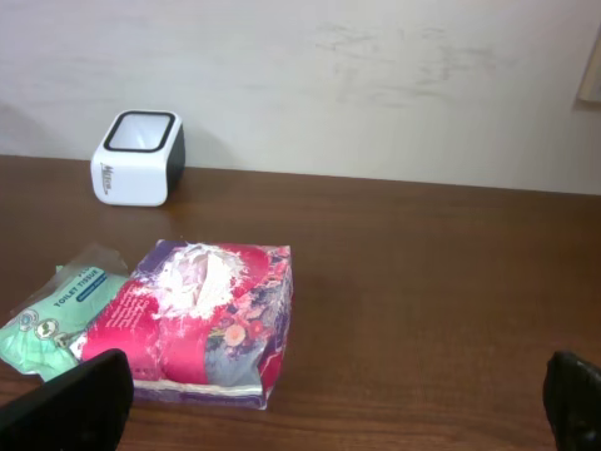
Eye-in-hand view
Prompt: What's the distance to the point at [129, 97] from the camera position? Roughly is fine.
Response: 60 centimeters, roughly.

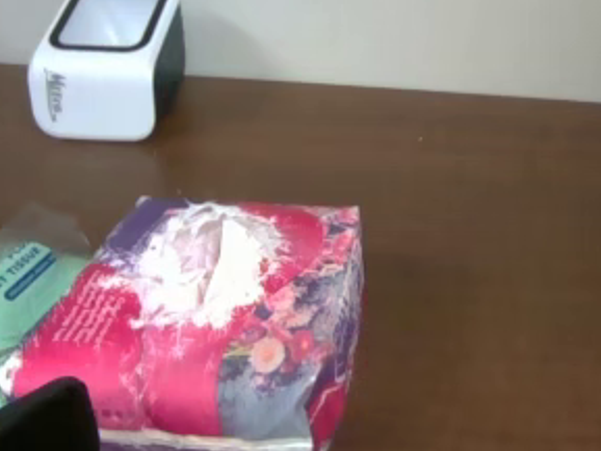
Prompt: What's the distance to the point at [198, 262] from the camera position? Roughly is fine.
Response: 31 centimeters, roughly.

